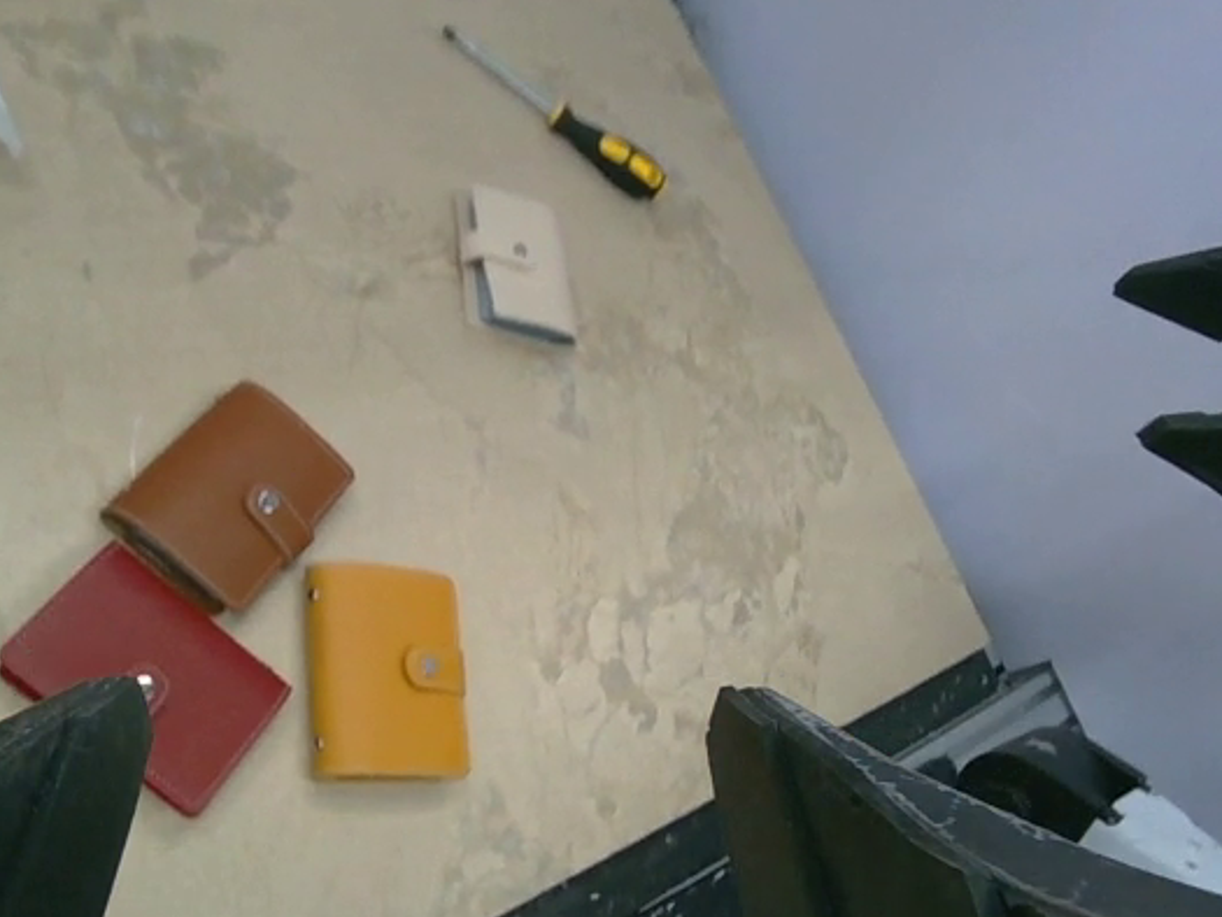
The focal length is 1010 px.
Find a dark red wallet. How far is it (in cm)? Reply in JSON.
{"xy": [117, 627], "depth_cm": 42.3}
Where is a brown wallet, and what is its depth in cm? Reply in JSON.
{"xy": [219, 510], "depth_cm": 46.9}
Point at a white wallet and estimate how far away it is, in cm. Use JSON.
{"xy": [508, 226], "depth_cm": 65.6}
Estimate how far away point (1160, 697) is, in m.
0.777
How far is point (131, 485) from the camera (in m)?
0.459
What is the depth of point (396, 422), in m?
0.574
